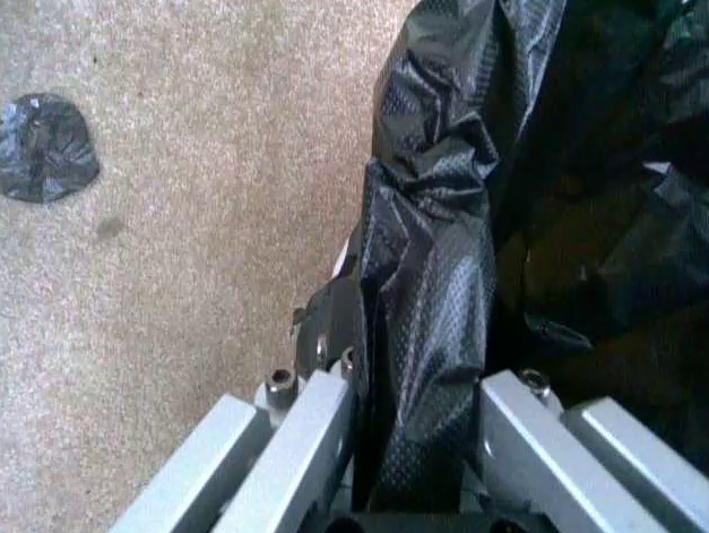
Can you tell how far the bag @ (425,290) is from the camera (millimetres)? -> Estimated at 85 mm.
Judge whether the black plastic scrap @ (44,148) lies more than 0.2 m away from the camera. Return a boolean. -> true
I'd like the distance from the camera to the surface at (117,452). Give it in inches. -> 10.7 in.
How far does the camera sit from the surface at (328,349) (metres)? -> It's about 0.109 m away.
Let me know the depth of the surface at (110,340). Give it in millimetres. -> About 276 mm.
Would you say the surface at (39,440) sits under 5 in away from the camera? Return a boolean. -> false
